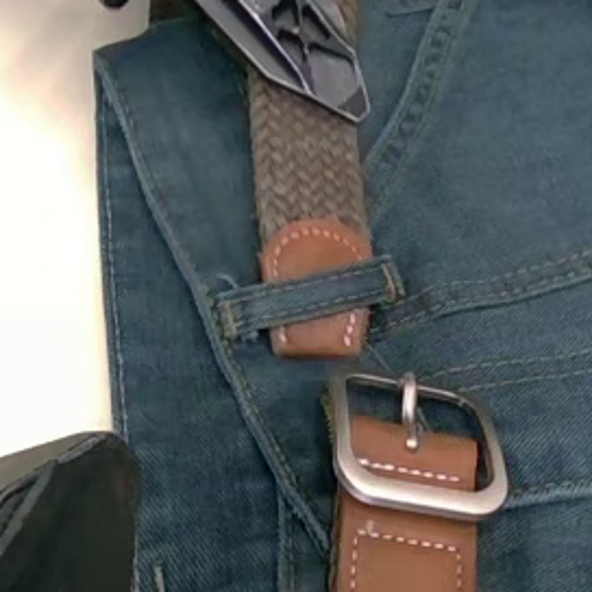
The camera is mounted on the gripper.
Tell me if the buckle @ (x=379, y=490) would slide into a 2 cm opening without touching the sides.
No

What's the range from the camera to the buckle @ (x=379, y=490)? Reply in plain English.
Depth: 17.7 cm.

